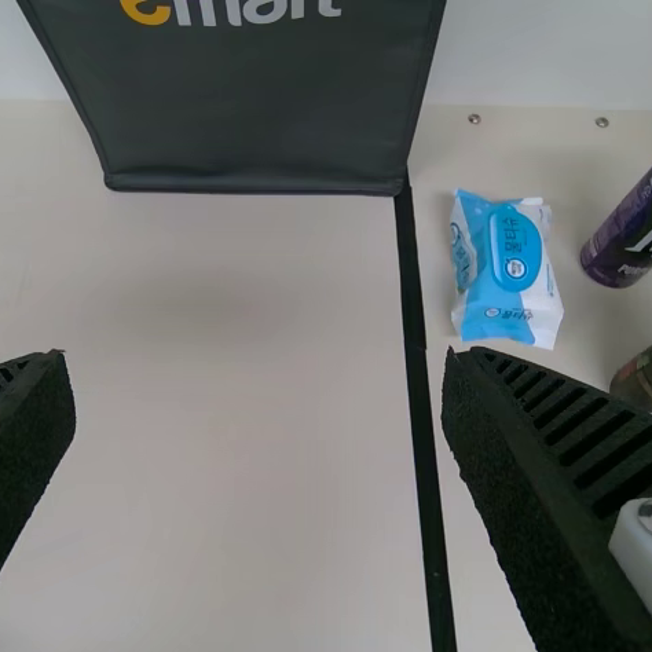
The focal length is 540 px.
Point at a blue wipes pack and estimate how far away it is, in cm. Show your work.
Location: (508, 292)
Endpoints: (505, 202), (507, 338)
Size in pixels = sqrt((507 - 505)**2 + (338 - 202)**2) = 136 px
Physical size ~ 11.9 cm
Distance = focal length * physical size / size in pixels = 540 * 11.9 / 136 = 47.2 cm
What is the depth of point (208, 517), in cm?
41.1
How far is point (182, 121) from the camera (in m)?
0.467
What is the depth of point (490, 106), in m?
0.597
